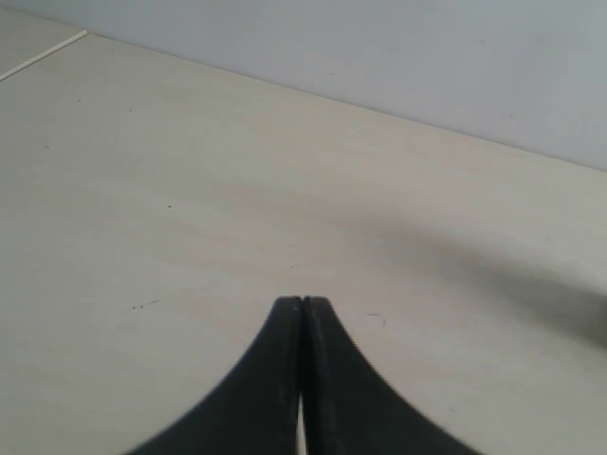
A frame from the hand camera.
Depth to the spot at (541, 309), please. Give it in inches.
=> Roughly 15.9 in.
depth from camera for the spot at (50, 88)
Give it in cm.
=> Roughly 52.9 cm.
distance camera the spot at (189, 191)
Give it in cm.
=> Roughly 43.4 cm.
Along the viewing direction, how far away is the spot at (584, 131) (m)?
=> Roughly 0.654 m.
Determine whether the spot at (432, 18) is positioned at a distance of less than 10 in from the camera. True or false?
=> False.
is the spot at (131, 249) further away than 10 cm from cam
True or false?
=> True.
